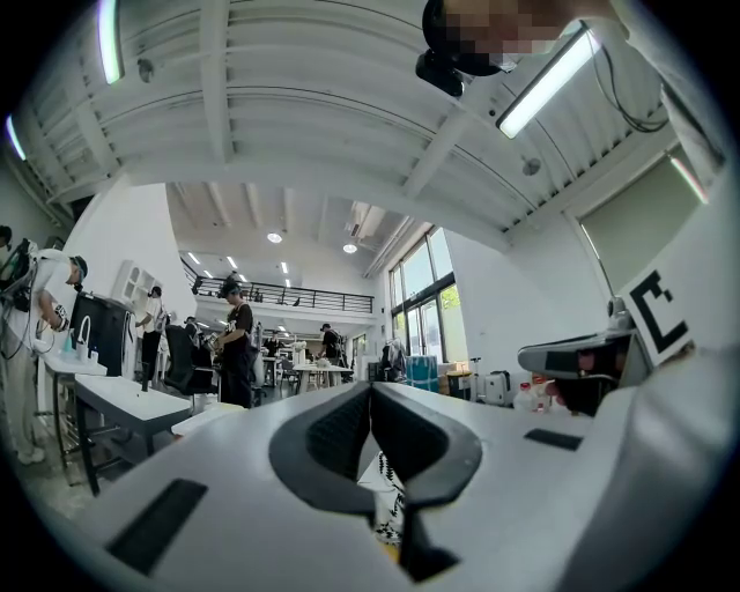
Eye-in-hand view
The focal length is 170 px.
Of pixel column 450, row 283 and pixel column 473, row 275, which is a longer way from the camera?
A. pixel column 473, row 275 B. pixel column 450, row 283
B
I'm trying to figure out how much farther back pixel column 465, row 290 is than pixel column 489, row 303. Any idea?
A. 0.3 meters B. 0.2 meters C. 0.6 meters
C
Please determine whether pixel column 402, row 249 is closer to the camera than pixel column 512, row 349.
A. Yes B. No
B
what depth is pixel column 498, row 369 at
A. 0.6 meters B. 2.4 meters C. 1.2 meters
B
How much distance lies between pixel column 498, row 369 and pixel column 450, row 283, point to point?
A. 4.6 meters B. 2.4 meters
B
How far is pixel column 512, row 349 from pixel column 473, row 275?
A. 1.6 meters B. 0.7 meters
A
